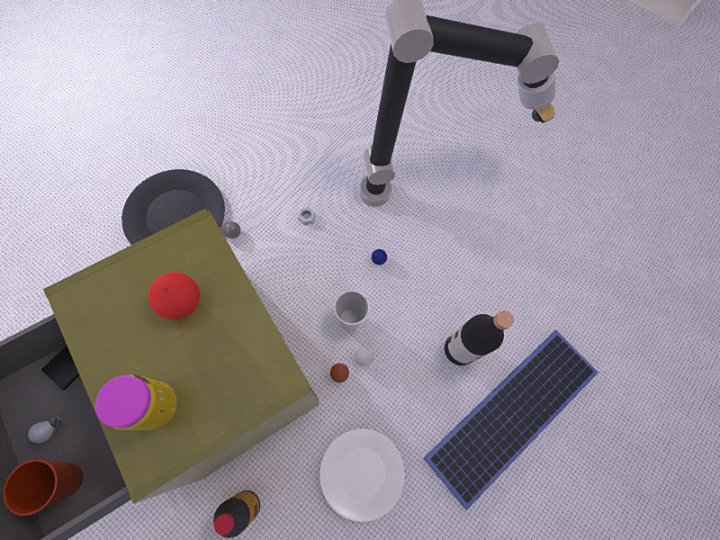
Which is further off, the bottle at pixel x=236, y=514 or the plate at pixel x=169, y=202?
The plate
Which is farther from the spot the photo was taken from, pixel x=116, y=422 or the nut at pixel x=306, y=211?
The nut at pixel x=306, y=211
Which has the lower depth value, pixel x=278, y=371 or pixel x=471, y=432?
Pixel x=278, y=371
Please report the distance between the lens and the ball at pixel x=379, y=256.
Around 42.2 inches
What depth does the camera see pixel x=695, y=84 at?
Around 53.2 inches
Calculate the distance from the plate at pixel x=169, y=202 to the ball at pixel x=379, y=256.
Around 21.8 inches
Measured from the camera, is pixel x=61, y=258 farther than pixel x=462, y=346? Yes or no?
Yes
